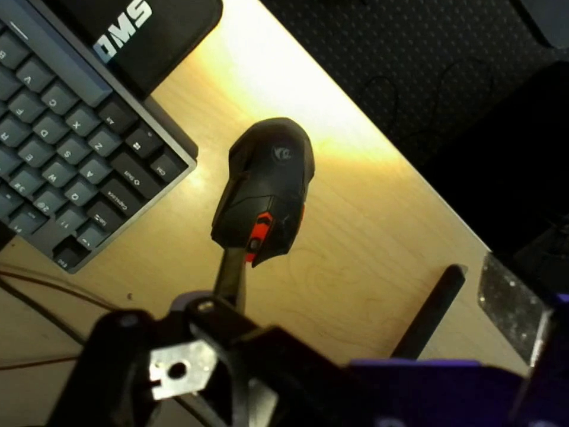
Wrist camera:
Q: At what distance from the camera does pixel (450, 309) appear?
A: 44.5 cm
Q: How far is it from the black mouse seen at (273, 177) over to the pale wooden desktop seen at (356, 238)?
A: 11.7 cm
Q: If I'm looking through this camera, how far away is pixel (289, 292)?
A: 40.7 cm
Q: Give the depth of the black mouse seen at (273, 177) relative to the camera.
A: 31.8 cm
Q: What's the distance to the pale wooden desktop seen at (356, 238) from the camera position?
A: 39.5 cm
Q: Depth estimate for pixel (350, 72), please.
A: 108.6 cm
